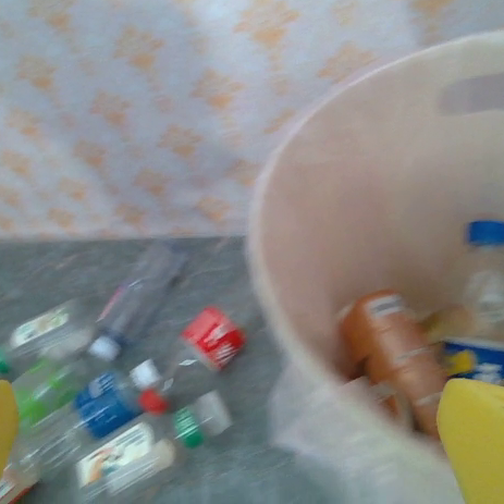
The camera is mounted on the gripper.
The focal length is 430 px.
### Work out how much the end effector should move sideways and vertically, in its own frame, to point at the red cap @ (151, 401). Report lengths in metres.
The gripper should go 0.08 metres left and 0.28 metres down.

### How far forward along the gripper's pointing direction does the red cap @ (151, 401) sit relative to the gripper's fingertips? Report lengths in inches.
The red cap @ (151, 401): 10 inches.

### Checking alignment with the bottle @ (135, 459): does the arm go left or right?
Left!

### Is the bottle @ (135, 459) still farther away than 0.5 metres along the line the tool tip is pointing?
No

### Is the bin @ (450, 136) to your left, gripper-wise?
No

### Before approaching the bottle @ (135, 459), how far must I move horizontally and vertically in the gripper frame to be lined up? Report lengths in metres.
The sideways and vertical offset from the gripper's axis to the bottle @ (135, 459) is 0.09 metres left and 0.29 metres down.

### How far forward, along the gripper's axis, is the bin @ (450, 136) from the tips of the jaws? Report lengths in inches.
9 inches from the fingertips.

